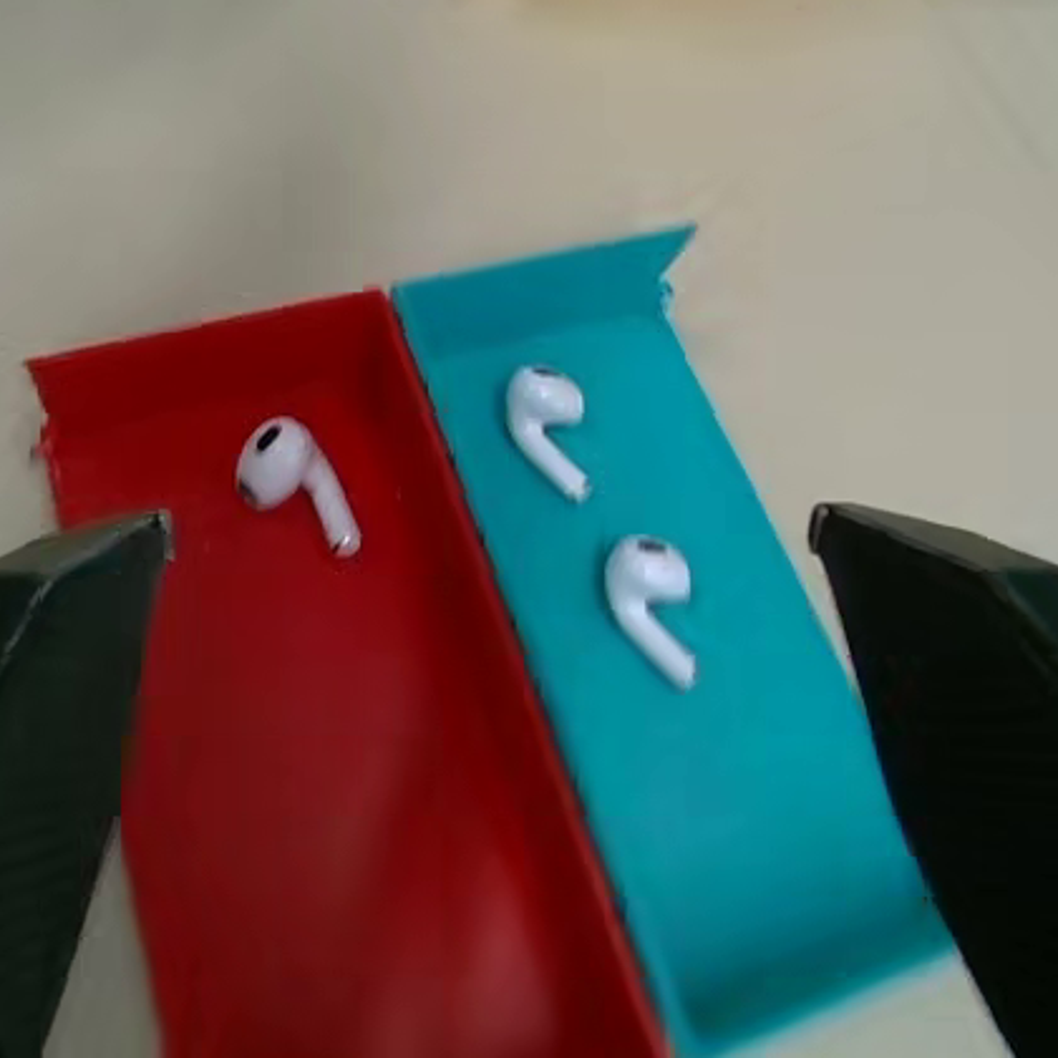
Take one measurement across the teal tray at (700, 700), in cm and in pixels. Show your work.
Physical span ≈ 16.1 cm
Edges: (539, 258), (813, 1010)
Span in pixels = √((813 − 539)² + (1010 − 258)²) = 800 px
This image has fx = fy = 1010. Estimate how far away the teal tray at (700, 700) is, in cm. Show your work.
Depth = focal length × physical span ÷ span in pixels = 1010 × 16.1 ÷ 800 = 20.3 cm
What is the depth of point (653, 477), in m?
0.244
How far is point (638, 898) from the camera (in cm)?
19.8
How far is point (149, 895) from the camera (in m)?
0.188
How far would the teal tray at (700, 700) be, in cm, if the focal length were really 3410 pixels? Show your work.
Depth = focal length × physical span ÷ span in pixels = 3410 × 16.1 ÷ 800 = 68.6 cm
